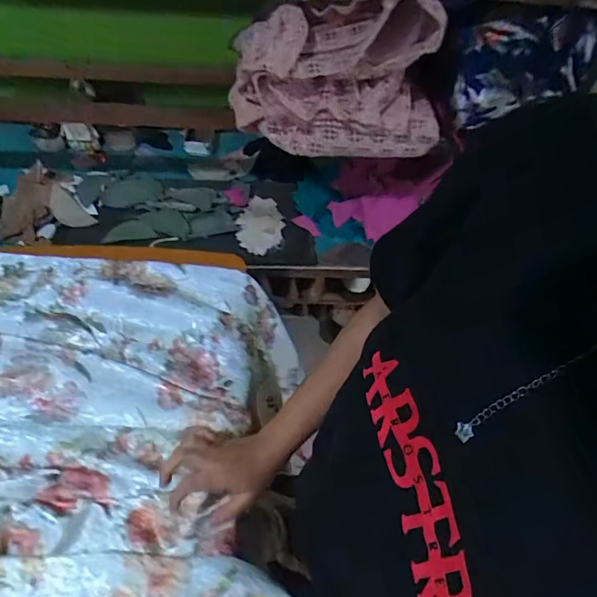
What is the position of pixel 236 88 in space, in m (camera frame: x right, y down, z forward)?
(-0.096, -0.327, 0.679)

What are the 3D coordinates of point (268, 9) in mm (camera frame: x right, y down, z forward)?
(-45, -434, 656)

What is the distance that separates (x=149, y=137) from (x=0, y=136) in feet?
1.060

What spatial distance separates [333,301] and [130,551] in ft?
2.540

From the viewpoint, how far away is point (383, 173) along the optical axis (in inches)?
37.66

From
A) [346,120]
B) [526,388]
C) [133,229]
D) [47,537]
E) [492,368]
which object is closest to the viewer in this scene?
[526,388]

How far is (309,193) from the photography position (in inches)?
39.25

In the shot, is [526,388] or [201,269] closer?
[526,388]

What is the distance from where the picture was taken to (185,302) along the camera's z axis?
678 mm

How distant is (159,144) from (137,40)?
0.798 ft

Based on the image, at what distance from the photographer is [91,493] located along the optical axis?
1.725 ft

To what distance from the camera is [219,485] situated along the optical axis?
1.570 feet

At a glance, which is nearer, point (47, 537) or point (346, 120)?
point (47, 537)

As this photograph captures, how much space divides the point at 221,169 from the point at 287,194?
17.1 centimetres

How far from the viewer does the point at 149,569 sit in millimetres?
469

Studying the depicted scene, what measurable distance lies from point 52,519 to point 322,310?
2.869ft

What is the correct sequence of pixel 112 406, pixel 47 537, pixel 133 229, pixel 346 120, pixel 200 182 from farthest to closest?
pixel 200 182
pixel 133 229
pixel 346 120
pixel 112 406
pixel 47 537

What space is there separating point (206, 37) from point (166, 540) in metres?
1.041

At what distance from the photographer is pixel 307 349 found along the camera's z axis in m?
1.415

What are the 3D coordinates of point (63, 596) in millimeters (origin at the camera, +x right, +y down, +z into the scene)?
(-243, 308, 452)

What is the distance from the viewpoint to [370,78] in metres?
0.672

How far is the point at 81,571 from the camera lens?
0.456 m

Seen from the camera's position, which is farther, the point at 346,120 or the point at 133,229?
the point at 133,229
